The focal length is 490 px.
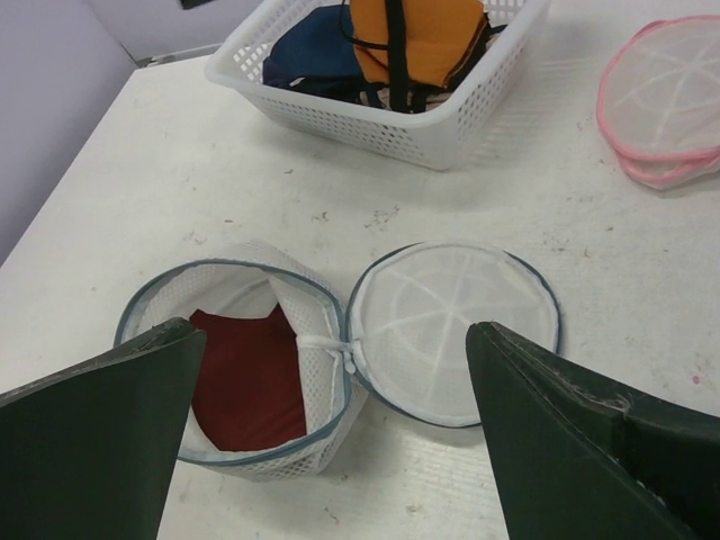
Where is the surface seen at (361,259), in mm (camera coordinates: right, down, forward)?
(1, -10, 470)

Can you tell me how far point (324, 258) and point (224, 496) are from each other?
23.0 centimetres

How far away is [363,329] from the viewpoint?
365 millimetres

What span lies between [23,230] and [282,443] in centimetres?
69.1

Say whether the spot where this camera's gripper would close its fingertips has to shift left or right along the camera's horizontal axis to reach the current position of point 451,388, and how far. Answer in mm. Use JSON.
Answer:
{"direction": "right", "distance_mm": 72}

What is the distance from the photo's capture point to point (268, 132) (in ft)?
2.10

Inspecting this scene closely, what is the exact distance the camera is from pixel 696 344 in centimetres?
33.3

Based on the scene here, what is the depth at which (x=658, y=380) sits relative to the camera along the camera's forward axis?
0.33 meters

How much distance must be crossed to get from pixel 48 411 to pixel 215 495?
360mm

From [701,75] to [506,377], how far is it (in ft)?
1.32

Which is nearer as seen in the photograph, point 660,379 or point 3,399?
point 3,399

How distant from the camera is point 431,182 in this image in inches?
19.37

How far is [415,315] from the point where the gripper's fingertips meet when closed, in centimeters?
22.4

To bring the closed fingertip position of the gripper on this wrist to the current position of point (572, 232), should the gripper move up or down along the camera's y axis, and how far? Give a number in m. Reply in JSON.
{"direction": "up", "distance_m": 0.049}

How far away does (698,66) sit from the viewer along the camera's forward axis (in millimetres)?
396

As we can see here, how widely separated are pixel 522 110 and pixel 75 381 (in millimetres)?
502

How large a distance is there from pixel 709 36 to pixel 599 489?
1.569 ft

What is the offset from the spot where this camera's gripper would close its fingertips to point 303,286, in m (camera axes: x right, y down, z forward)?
(-0.033, -0.006, 0.209)

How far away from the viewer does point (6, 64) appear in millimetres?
729

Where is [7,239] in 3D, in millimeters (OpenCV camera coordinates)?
(-556, -49, 742)

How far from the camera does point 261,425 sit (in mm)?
329

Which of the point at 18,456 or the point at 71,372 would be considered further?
the point at 71,372

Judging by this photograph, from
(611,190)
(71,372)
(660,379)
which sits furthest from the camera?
(611,190)

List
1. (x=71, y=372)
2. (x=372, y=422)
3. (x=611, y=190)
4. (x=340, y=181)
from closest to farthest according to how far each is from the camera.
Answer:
(x=71, y=372) < (x=372, y=422) < (x=611, y=190) < (x=340, y=181)

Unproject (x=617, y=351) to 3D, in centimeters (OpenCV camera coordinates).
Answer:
(18.1, 5.7, 34.8)

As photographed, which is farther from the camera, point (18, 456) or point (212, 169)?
point (212, 169)

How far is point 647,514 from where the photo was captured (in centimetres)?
6.5
